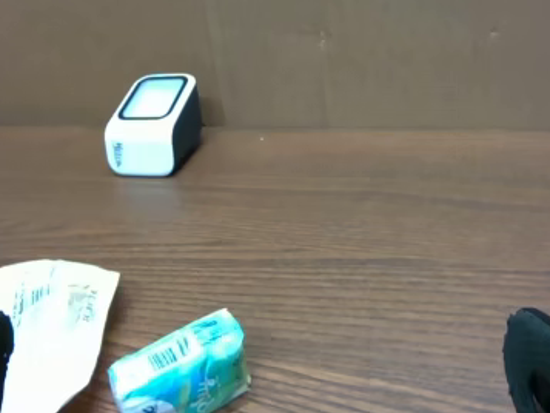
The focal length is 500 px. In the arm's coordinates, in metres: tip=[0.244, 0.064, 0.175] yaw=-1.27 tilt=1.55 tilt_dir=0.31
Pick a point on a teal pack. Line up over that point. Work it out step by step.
Teal pack: pixel (182, 365)
Going straight down, the gripper lands: below the picture
Error right in the picture ≈ -0.065 m
Error up in the picture ≈ 0.122 m
Picture right, in the arm's axes = (cos(yaw), sin(yaw)) = (cos(-1.27), sin(-1.27)) = (0.296, -0.955)
Picture up, in the arm's axes = (-sin(yaw), cos(yaw)) = (0.955, 0.296)
Move = error right × picture right + error up × picture up = -0.065 × (0.296, -0.955) + 0.122 × (0.955, 0.296) = (0.097, 0.098) m
Goal = tip + move = (0.244, 0.064) + (0.097, 0.098) = (0.341, 0.162) m
Distance to move = √(0.097² + 0.098²) = 0.138 m
Lined up already (within 0.02 m)? 0.138 ≥ 0.02, so no
